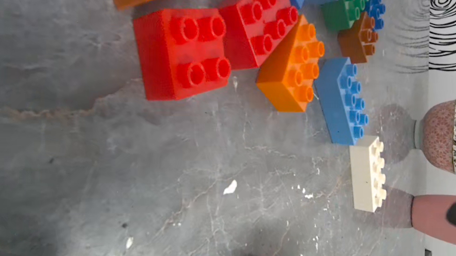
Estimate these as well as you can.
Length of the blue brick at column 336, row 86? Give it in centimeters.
Probably 7.0 centimeters.

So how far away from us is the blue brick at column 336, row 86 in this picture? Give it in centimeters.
24.1 centimeters, roughly.

